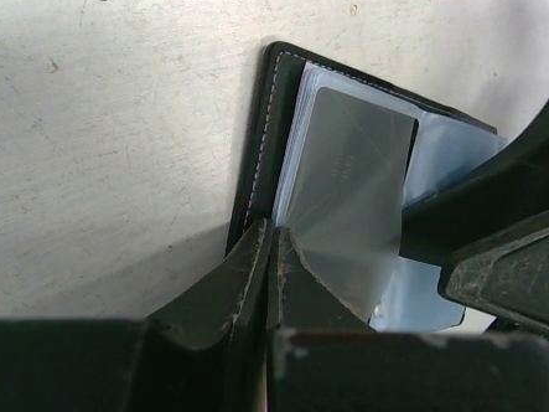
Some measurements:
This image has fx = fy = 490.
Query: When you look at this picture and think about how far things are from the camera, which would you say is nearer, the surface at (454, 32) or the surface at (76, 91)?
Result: surface at (76, 91)
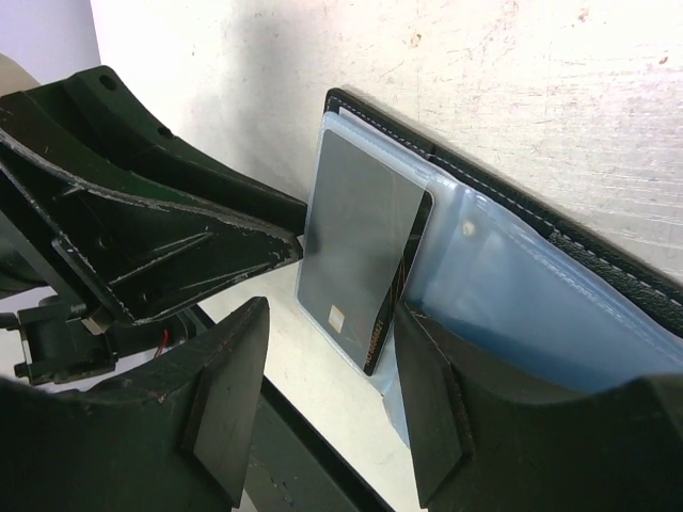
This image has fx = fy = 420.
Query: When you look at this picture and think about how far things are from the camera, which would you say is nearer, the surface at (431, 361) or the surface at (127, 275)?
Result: surface at (431, 361)
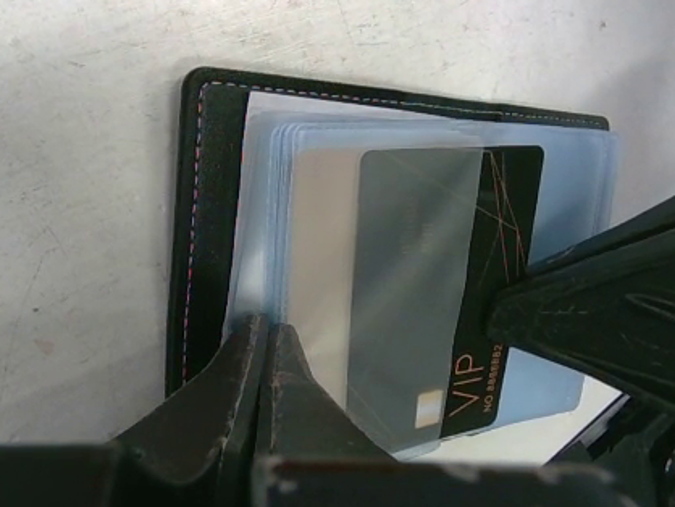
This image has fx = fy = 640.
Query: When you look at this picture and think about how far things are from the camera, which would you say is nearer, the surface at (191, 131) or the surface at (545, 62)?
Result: surface at (191, 131)
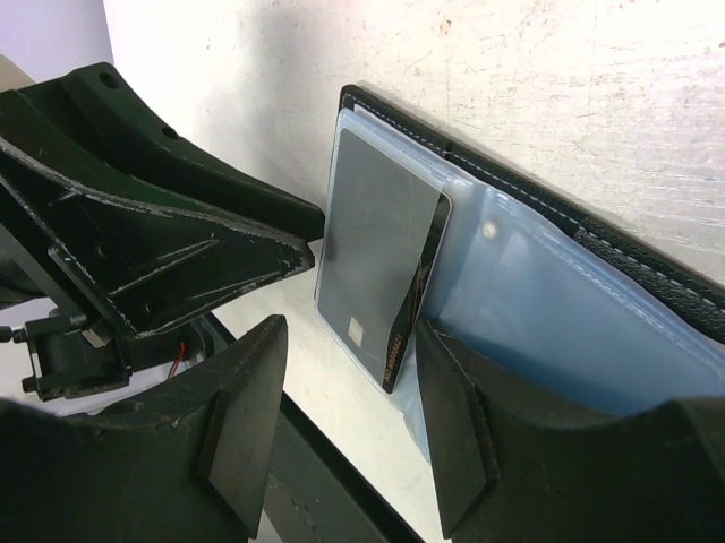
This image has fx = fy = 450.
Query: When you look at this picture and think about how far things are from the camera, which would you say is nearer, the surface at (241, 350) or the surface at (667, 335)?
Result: surface at (667, 335)
